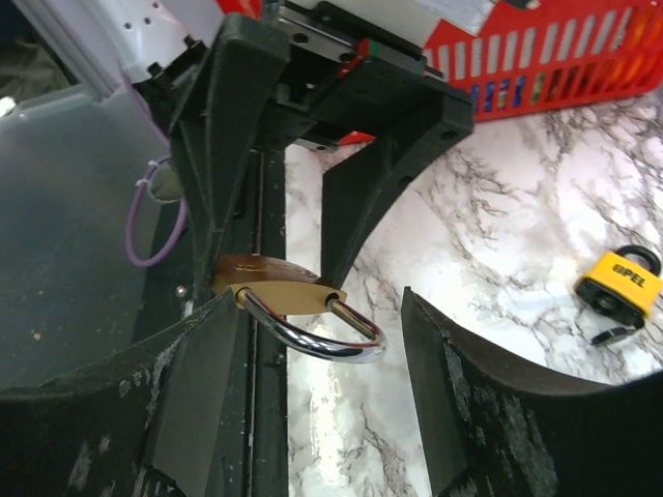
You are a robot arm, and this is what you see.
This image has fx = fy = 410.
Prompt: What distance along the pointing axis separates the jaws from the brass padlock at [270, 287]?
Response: 2.9 cm forward.

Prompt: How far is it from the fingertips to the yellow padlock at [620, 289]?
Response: 25.1 cm away.

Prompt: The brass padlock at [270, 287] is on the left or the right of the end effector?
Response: It's left for the brass padlock at [270, 287].

